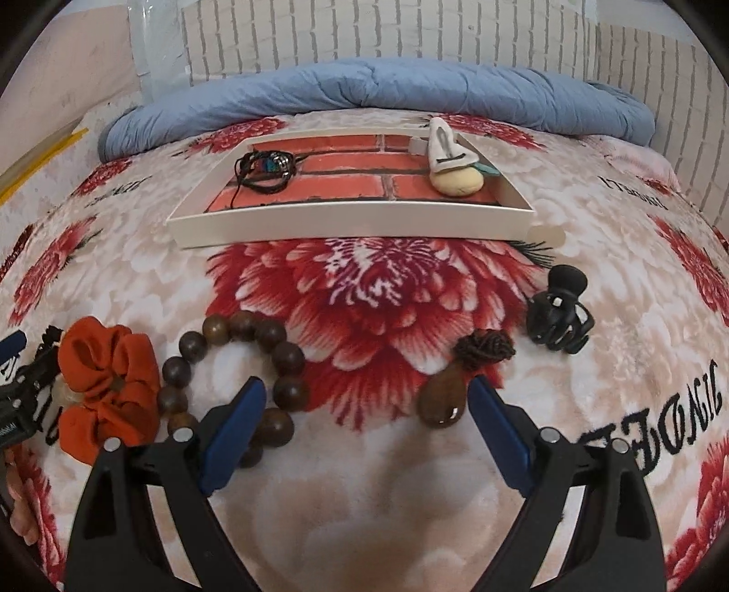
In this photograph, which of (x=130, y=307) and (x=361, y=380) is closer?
(x=361, y=380)

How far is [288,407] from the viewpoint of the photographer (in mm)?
126

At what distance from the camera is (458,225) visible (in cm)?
21.5

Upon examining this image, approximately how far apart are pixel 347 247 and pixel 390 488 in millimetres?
169

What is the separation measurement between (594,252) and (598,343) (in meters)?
0.119

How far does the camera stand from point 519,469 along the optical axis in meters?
0.066

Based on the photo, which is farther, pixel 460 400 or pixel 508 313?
pixel 508 313

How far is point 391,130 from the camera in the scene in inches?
14.23

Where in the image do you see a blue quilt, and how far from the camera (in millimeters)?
(377,86), 562 millimeters

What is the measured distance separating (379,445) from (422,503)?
0.036m

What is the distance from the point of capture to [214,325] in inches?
6.00

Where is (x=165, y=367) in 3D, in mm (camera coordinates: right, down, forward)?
(-118, 41, 131)

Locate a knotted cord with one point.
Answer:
(449, 391)

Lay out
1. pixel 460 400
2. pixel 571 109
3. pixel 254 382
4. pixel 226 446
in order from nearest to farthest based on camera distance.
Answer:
1. pixel 226 446
2. pixel 254 382
3. pixel 460 400
4. pixel 571 109

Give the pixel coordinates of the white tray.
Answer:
(356, 223)

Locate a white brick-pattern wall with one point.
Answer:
(387, 32)

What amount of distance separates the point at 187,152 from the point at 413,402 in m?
0.673

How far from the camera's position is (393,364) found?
15.3 cm

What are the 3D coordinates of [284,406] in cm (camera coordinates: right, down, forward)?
(-3.9, 5.2, 12.6)

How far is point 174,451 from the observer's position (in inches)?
2.37

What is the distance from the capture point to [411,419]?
13.1 centimetres

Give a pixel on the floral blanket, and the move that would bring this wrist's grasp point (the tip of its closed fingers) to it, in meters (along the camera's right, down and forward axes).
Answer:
[374,291], offset (0.005, -0.041, 0.057)

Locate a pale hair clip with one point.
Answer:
[450,157]
